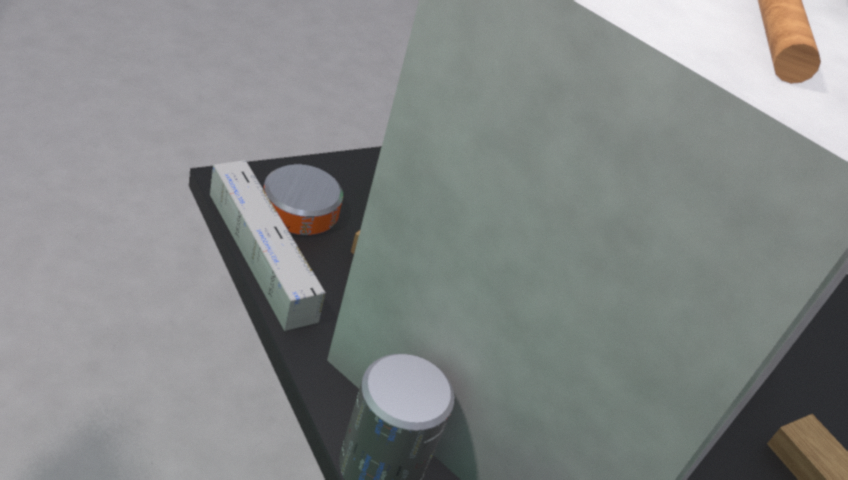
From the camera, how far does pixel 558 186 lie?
586 mm

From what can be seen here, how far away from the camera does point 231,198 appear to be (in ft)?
3.008

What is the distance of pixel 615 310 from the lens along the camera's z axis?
1.954ft

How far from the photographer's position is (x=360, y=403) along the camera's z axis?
69.6cm

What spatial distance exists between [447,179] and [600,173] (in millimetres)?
128

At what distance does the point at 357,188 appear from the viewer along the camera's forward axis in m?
1.043

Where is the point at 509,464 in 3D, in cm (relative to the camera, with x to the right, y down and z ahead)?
(6.9, 18.2, 73.0)

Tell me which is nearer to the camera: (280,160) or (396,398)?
(396,398)

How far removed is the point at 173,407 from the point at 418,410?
1.058 meters

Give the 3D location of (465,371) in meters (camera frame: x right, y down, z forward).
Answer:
(0.033, 0.105, 0.720)

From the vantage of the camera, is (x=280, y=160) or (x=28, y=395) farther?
(x=28, y=395)

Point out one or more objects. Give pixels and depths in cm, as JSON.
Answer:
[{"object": "box", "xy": [267, 245], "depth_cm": 87.5}]

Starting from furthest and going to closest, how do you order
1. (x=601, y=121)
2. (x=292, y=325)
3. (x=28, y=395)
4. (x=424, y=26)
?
(x=28, y=395) → (x=292, y=325) → (x=424, y=26) → (x=601, y=121)

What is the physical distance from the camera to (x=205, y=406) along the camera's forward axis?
5.396 ft

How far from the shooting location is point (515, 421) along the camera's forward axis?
704mm

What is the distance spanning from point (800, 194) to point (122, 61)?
7.176 feet

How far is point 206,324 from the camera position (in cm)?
178.7

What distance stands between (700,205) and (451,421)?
32.1 centimetres
